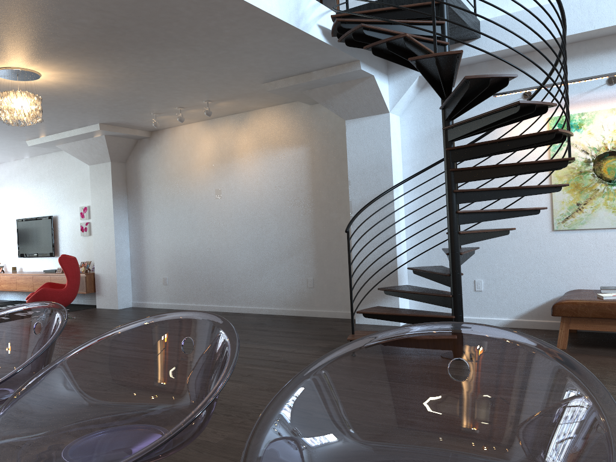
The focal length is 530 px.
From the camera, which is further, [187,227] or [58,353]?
[187,227]

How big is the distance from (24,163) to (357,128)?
314 inches

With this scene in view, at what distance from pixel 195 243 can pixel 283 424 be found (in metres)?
7.86

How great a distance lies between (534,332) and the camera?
18.4ft

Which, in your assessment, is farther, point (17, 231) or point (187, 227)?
point (17, 231)

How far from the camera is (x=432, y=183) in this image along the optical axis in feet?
21.0

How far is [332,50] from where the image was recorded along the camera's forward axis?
211 inches

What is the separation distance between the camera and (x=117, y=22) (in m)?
4.41

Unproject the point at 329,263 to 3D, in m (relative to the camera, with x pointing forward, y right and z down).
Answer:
(7.19, 0.30, 0.43)

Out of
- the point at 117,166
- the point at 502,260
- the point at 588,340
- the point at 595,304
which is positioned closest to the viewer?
the point at 595,304

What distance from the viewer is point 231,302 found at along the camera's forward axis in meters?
8.16

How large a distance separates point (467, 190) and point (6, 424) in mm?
4210

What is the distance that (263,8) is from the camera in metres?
4.31

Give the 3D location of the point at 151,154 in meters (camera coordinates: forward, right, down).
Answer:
(9.04, -2.66, -1.30)

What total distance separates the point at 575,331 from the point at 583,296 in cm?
71

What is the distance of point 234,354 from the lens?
1052 mm

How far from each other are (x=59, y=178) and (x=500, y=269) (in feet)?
27.8

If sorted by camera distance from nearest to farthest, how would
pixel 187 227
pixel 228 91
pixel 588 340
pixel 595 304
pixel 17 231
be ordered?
pixel 595 304
pixel 588 340
pixel 228 91
pixel 187 227
pixel 17 231

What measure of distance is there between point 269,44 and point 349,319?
3.60m

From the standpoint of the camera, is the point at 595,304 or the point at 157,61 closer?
the point at 595,304

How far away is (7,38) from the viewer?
4640 mm

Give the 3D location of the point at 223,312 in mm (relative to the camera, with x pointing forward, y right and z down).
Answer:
(8187, -1297, 1251)

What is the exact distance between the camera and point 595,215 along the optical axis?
5447mm
